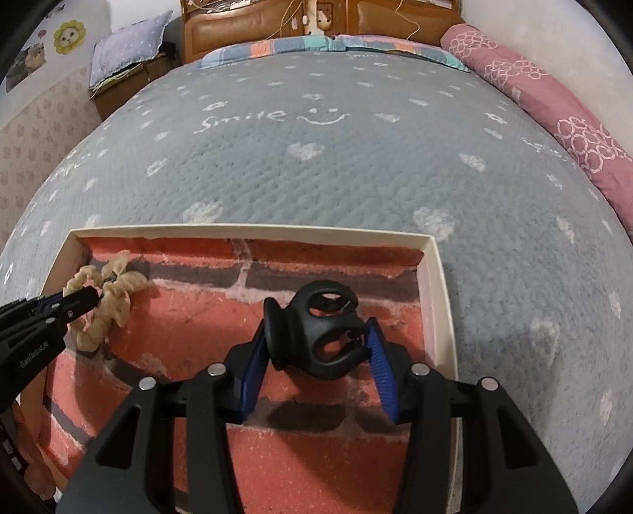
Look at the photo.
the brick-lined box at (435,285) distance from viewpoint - 4.9 inches
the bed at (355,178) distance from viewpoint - 8.6 inches
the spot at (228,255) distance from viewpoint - 6.4 inches
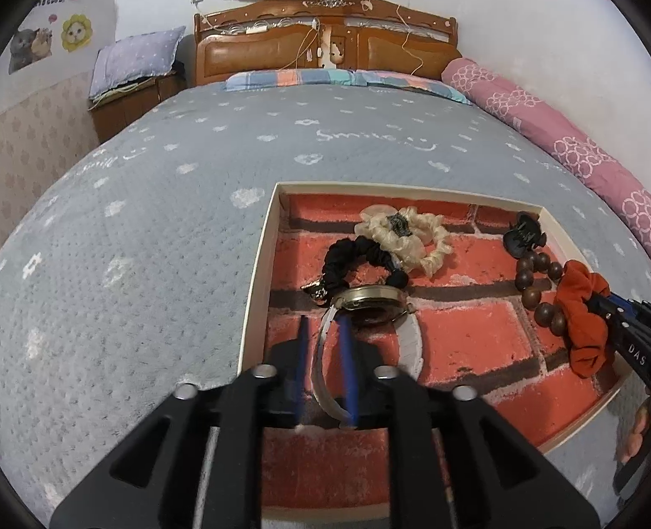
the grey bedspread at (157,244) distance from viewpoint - 8.4 inches
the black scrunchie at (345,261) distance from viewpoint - 7.2 inches
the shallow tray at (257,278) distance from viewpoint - 5.9 inches
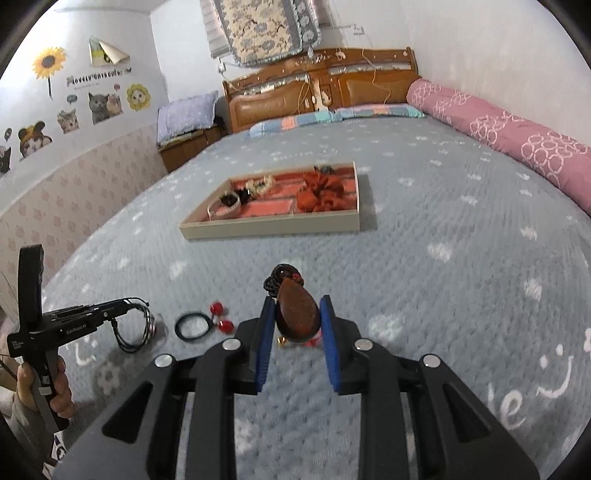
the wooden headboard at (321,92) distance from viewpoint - 63.8 inches
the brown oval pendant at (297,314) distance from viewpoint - 4.5 inches
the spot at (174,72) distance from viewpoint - 66.3 inches
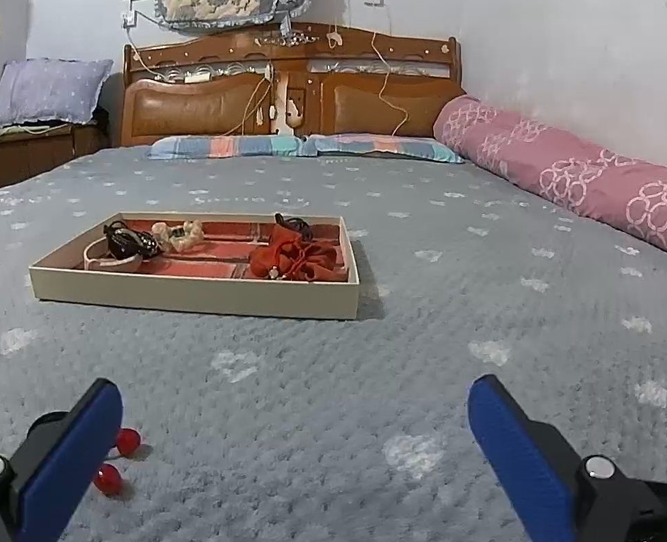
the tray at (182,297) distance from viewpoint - 14.1 inches
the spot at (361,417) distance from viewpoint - 9.8 inches
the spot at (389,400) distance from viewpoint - 10.5 inches
